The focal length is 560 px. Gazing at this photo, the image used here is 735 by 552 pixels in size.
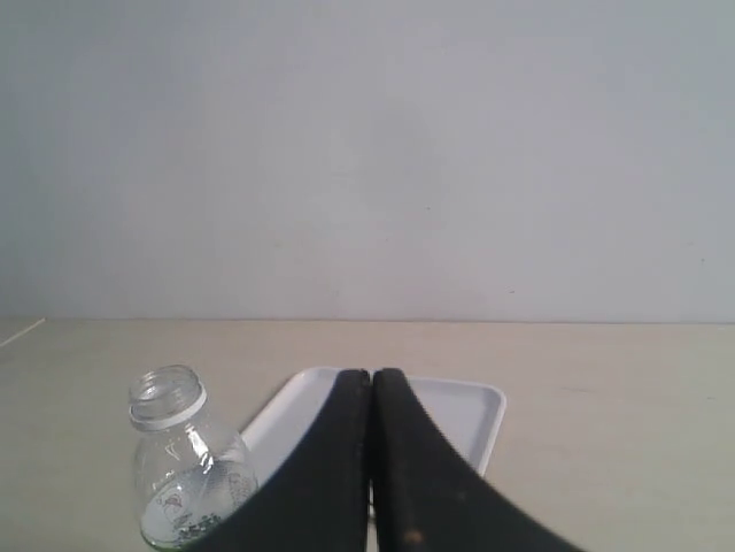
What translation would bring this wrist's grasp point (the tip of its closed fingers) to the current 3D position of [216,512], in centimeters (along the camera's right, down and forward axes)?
(-8.7, 11.3, 20.4)

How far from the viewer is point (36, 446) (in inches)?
26.44

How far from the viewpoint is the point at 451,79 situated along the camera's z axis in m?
0.61

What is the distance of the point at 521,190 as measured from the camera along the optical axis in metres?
0.64

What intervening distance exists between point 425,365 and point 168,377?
39.9 centimetres

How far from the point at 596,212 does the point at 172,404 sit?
49.7 centimetres

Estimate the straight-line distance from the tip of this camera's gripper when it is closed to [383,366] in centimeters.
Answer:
57.6

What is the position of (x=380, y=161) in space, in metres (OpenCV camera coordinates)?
(0.018, -0.112, 0.680)

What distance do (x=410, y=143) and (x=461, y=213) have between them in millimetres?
104

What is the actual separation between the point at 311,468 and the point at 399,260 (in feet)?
2.17

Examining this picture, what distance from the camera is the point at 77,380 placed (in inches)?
31.56

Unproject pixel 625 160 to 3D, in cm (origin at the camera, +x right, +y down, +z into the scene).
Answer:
(27.0, -9.8, 59.3)

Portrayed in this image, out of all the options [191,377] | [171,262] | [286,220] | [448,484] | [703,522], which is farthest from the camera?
[171,262]

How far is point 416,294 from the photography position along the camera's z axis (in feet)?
2.48

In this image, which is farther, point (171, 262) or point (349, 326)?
point (171, 262)

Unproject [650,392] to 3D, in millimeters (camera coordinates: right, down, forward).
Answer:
(278, 135, 558)

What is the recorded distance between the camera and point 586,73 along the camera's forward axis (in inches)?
22.29

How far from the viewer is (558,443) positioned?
0.52 metres

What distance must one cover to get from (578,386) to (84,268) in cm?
76.7

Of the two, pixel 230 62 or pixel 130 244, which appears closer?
pixel 230 62

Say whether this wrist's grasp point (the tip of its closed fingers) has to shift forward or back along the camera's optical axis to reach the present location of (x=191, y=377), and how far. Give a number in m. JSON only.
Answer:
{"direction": "forward", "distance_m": 0.204}

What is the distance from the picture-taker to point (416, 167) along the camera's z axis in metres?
0.67

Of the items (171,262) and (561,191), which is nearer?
(561,191)

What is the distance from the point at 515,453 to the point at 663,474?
11.9 centimetres

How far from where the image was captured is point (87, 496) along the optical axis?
57.7 centimetres

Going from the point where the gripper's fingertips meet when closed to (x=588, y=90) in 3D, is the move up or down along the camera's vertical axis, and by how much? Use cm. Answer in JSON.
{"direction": "up", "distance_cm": 19.8}

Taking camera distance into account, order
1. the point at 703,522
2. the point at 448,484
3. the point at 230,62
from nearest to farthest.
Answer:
1. the point at 448,484
2. the point at 703,522
3. the point at 230,62
